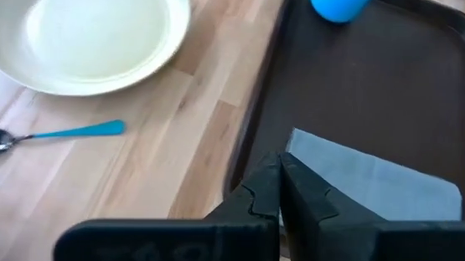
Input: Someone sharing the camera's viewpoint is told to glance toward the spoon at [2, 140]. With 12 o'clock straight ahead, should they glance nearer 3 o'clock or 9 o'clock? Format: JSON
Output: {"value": "9 o'clock"}
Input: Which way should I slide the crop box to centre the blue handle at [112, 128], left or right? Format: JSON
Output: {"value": "left"}
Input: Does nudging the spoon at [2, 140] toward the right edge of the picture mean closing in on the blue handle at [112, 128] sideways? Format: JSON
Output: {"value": "yes"}
